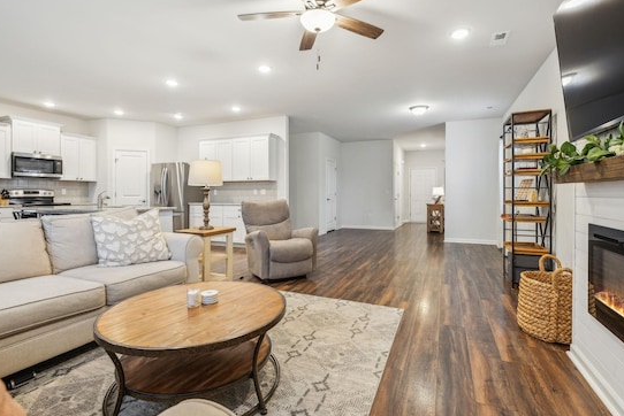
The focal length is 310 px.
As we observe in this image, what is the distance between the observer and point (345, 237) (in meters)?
7.38

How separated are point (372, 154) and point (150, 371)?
8.08 metres

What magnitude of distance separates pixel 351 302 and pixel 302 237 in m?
1.29

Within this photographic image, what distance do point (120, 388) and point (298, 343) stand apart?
1138 millimetres

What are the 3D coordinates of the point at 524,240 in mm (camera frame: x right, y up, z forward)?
(3183, -484, 4602)

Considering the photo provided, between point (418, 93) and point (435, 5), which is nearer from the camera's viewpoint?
point (435, 5)

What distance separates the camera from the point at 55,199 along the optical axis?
19.0 feet

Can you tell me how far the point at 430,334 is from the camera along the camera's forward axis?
7.74ft

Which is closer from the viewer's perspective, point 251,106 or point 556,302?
point 556,302

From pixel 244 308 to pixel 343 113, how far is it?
4814mm

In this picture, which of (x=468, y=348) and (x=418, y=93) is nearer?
(x=468, y=348)

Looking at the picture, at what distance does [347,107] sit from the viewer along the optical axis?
543 cm

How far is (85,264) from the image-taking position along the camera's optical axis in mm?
2591

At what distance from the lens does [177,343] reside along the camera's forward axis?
1.36 m

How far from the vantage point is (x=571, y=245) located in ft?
9.25

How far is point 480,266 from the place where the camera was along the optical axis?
4.45 metres

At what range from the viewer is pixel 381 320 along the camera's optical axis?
2620 millimetres

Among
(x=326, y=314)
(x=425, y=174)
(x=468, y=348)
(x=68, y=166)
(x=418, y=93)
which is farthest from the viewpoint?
(x=425, y=174)

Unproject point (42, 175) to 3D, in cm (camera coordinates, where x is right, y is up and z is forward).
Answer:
(-448, 55, 519)

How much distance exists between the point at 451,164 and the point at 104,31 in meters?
6.03

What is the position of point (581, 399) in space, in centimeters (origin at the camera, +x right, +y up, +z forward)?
(142, -100, 163)

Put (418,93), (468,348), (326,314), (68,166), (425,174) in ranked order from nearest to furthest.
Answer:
(468,348) < (326,314) < (418,93) < (68,166) < (425,174)

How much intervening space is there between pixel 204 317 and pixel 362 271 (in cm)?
289
